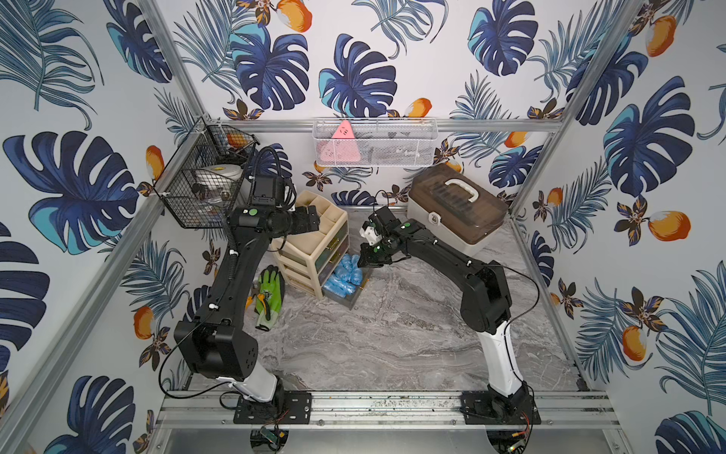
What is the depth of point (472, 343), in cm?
87.8
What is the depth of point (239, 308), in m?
0.518
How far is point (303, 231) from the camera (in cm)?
70.8
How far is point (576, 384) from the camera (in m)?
0.810
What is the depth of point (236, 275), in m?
0.473
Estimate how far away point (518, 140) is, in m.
1.021
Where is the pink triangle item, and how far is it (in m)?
(342, 147), 0.958 m
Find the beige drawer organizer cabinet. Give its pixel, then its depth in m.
(304, 258), 0.780 m
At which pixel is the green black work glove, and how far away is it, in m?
(271, 280), 0.990 m
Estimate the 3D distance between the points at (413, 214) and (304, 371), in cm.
69.0
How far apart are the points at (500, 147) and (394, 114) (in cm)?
42.8
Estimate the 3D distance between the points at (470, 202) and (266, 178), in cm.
68.1
